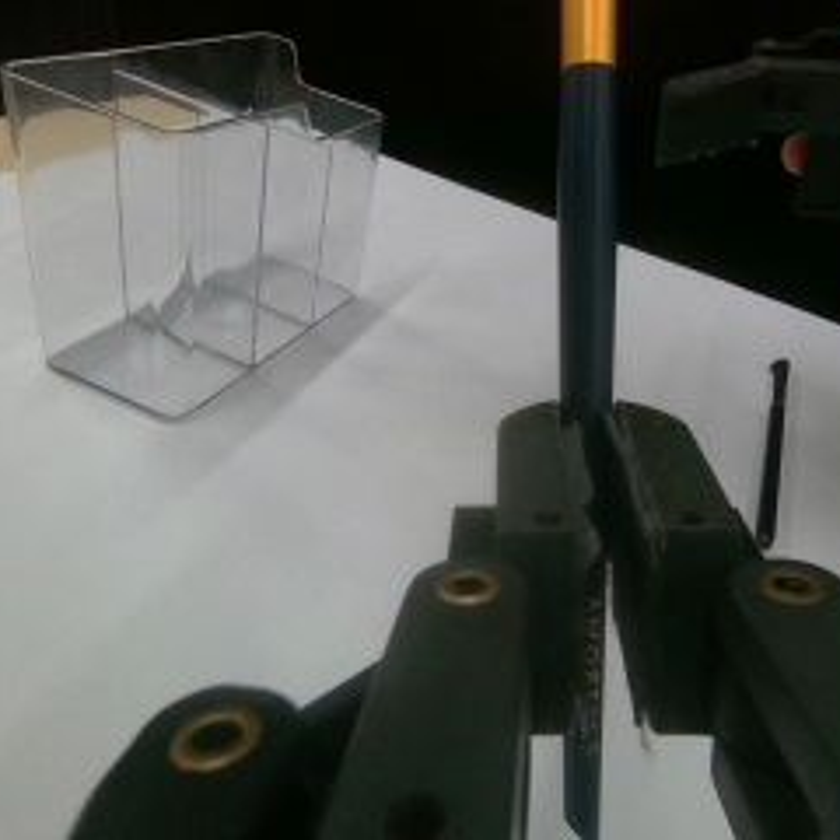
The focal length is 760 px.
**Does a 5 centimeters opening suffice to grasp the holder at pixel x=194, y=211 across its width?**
No

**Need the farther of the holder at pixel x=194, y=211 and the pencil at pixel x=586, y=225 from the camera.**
The holder

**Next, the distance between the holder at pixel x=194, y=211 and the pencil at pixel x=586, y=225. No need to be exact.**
7 inches

